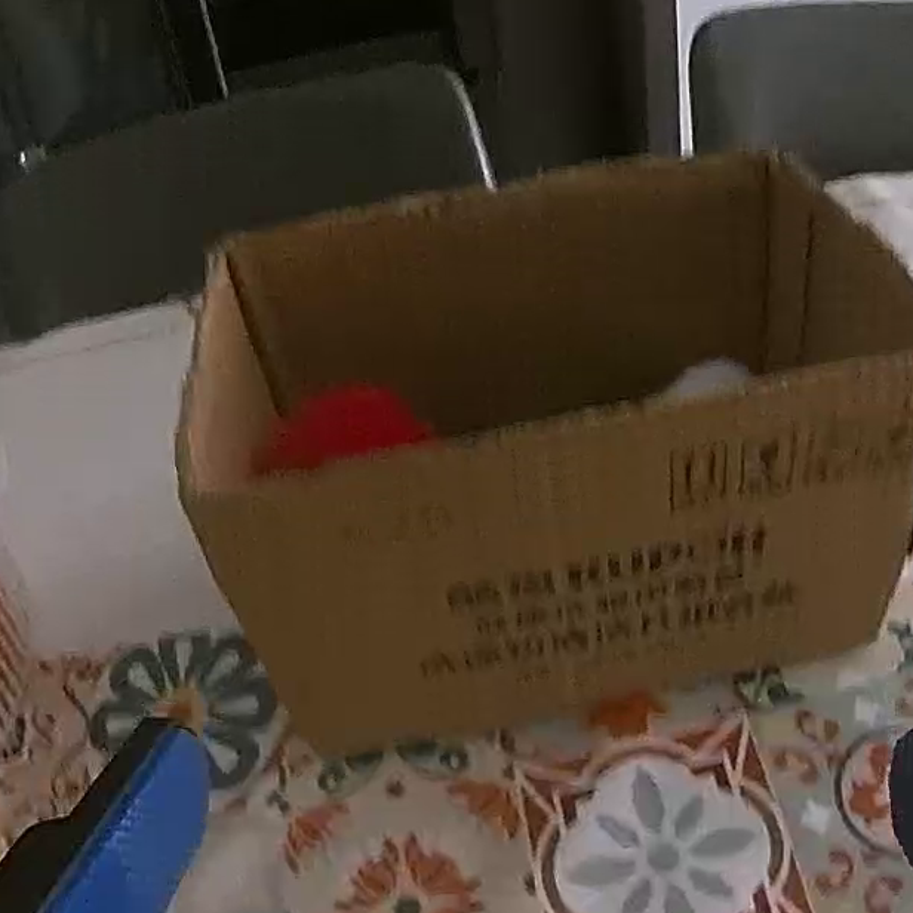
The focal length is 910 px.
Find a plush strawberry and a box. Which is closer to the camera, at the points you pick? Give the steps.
Plush strawberry: at (365, 417), depth ≈ 32.6 cm
Box: at (587, 537), depth ≈ 27.3 cm
Depths: 27.3 < 32.6
Closer: box
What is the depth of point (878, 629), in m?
0.35
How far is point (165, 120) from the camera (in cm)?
56.9
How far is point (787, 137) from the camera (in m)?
0.65
